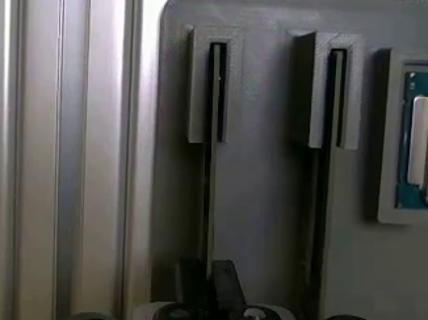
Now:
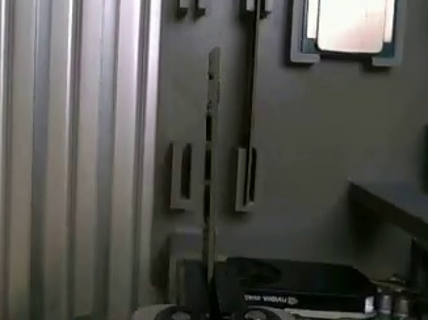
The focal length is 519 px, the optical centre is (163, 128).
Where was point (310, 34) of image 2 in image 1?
[413, 178]
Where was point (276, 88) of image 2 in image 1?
[351, 253]
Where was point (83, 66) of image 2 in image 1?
[25, 216]
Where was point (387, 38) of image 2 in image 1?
out of view
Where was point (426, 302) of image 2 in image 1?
out of view
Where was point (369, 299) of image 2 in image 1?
out of view
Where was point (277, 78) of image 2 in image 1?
[351, 241]
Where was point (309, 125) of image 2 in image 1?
[401, 316]
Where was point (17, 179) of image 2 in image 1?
out of view
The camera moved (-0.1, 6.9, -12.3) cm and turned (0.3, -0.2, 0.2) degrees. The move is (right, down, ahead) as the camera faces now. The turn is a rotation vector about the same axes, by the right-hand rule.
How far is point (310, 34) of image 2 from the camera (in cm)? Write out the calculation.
Match in image 1: (413, 178)
Lens distortion: small
Without the rotation = (413, 178) rotated by (-0.3, 0.2, -0.2) degrees = (416, 180)
Parallax in y = 180 - 34 = 146 px
Pixels from centre = 180 - 128 = 52 px
Depth = (focal length * move down - pixels from centre * move ahead) / parallax = (519 * 6.9 - 52 * (-12.3)) / 146 = (3581.1 - (-639.6)) / 146 = 4220.7 / 146 = 28.9 cm
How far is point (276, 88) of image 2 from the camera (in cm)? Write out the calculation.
Match in image 1: (351, 253)
Lens distortion: small
Without the rotation = (351, 253) rotated by (-0.3, 0.2, -0.2) degrees = (354, 255)
Parallax in y = 255 - 88 = 167 px
Pixels from centre = 255 - 128 = 127 px
Depth = (focal length * move down - pixels from centre * move ahead) / parallax = (519 * 6.9 - 127 * (-12.3)) / 167 = (3581.1 - (-1562.1)) / 167 = 5143.2 / 167 = 30.8 cm
